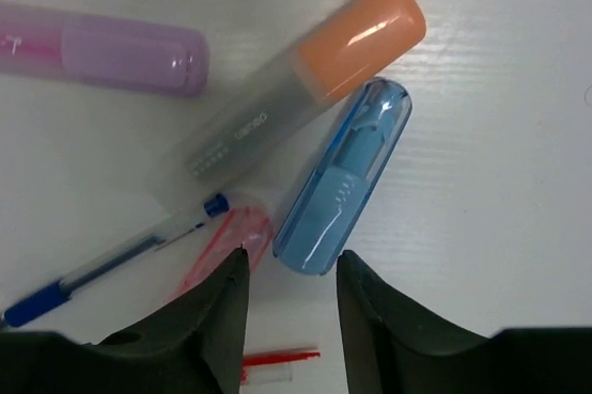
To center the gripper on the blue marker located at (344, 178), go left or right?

right

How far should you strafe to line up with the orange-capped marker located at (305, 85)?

0.2 inches right

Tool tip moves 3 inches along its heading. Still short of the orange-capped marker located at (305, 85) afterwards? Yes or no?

no

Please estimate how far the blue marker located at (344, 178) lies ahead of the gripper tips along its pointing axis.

1.2 inches

